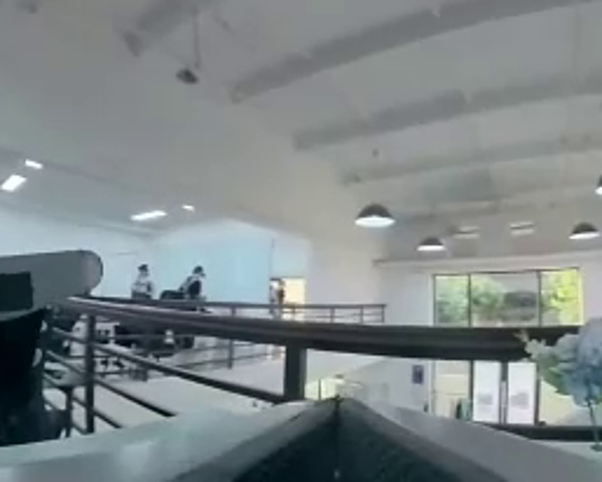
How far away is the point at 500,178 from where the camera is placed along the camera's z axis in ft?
16.345

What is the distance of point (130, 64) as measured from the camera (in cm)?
329.9

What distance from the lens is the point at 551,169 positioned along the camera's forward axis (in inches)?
176.09

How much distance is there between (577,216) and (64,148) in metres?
6.848

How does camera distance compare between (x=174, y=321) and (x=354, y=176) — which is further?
(x=354, y=176)

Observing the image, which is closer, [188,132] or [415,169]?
[188,132]

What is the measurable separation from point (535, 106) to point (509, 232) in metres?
2.292

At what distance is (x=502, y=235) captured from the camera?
513.1cm

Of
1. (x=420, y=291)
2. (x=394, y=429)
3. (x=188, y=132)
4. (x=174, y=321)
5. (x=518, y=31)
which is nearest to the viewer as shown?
(x=394, y=429)

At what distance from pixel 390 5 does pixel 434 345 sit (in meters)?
3.080

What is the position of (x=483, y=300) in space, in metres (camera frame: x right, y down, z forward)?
(2.723, 0.923, 4.852)

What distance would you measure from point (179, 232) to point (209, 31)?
272.3 cm

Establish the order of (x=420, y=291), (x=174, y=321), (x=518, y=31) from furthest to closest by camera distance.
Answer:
1. (x=420, y=291)
2. (x=518, y=31)
3. (x=174, y=321)

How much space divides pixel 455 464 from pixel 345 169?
5.699 metres

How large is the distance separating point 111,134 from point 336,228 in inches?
136.57

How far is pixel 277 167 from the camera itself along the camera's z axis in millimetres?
5046

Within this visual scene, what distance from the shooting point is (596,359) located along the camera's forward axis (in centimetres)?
29.5

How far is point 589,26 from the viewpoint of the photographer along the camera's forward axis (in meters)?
2.325

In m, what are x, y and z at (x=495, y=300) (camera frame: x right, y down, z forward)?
(2.905, 0.928, 4.813)

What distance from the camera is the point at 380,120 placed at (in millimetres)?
4339

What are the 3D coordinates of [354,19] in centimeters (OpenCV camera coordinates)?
(46.2, -206.0, 292.4)

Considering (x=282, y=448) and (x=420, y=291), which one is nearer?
(x=282, y=448)

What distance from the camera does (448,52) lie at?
308.9 centimetres
